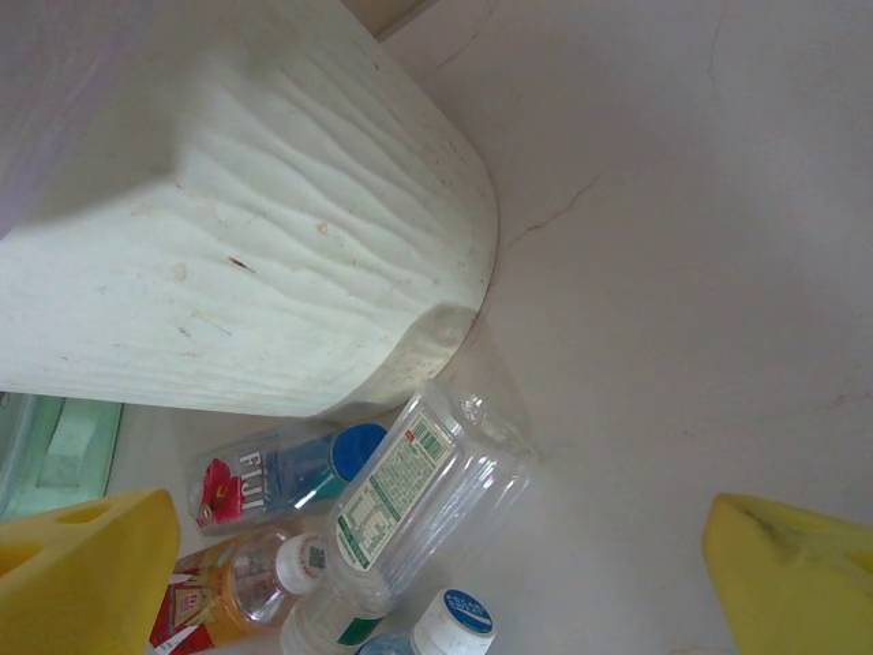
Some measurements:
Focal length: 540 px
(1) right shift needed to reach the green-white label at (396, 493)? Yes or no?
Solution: No
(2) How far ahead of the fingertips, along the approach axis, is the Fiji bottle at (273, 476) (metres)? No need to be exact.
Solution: 0.16 m more.
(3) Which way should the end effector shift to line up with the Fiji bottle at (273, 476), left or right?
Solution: The answer is left.
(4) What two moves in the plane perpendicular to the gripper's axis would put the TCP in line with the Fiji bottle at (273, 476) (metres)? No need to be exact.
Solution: It's 0.09 m to the left and 0.14 m down.
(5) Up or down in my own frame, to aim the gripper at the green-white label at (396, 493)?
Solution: Move the gripper down.
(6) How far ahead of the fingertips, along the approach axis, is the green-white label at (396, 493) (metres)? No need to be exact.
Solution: 0.11 m in the pointing direction.
